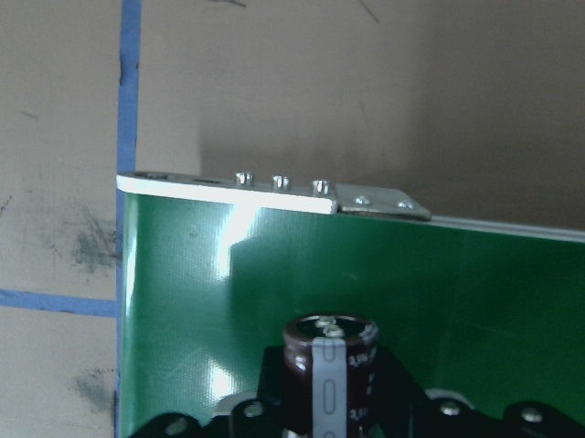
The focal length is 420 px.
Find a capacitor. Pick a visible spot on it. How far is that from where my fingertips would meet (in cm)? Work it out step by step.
Where the fingertips would meet: pixel (327, 372), depth ~ 16.0 cm
Capacitor: pixel (330, 349), depth ~ 12.6 cm
Forward = object depth - fingertip depth = 12.6 - 16.0 = -3.4 cm
Right of the fingertips ~ -0.2 cm
Down from the fingertips ~ -2.0 cm
Total distance = sqrt(forward**2 + right**2 + down**2) = sqrt((-3.4)**2 + (-0.2)**2 + (-2.0)**2) = 3.9 cm
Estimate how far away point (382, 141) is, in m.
0.212
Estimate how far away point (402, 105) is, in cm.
20.8
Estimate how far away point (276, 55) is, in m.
0.209
